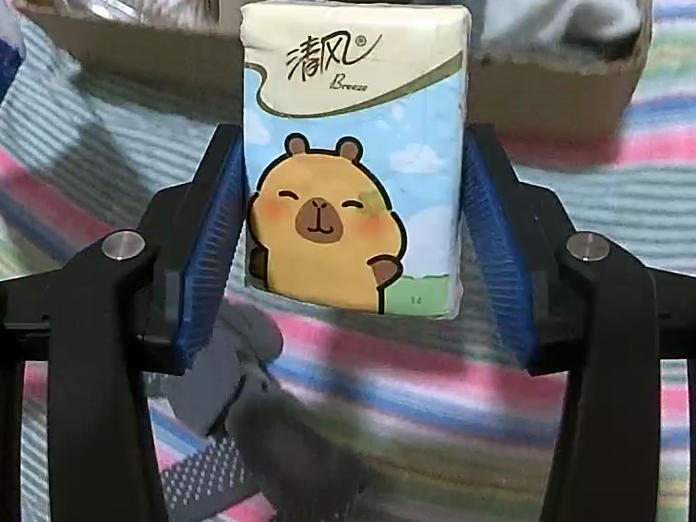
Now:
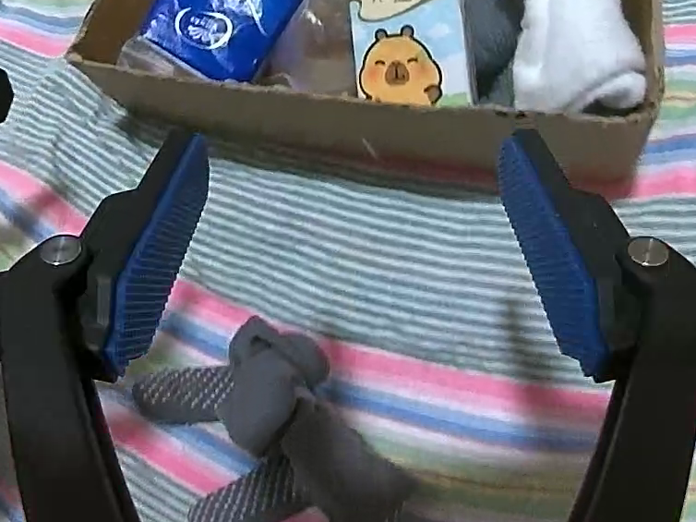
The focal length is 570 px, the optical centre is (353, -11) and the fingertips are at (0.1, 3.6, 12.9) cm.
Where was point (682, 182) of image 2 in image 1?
[672, 147]
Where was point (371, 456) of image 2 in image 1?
[321, 441]
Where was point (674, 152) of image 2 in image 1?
[663, 114]
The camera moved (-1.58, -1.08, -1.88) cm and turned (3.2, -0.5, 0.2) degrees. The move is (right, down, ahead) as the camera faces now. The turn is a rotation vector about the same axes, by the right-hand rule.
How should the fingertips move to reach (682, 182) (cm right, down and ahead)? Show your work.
Same point in image 1: (672, 147)
Lens distortion: too large to triangulate
Depth ≈ 19.7 cm
Right of the camera ≈ 13.6 cm
Down from the camera ≈ 7.9 cm
Offset = (right, down, depth) − fingertips = (13.6, 7.9, 19.7) − (0.1, 3.6, 12.9) = (13.5, 4.3, 6.8) cm
Between the fingers? no
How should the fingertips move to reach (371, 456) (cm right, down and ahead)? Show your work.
Same point in image 1: (321, 441)
Lens distortion: too large to triangulate
Depth ≈ 15.3 cm
Right of the camera ≈ 0.6 cm
Down from the camera ≈ 16.7 cm
Offset = (right, down, depth) − fingertips = (0.6, 16.7, 15.3) − (0.1, 3.6, 12.9) = (0.5, 13.1, 2.4) cm
Between the fingers? no
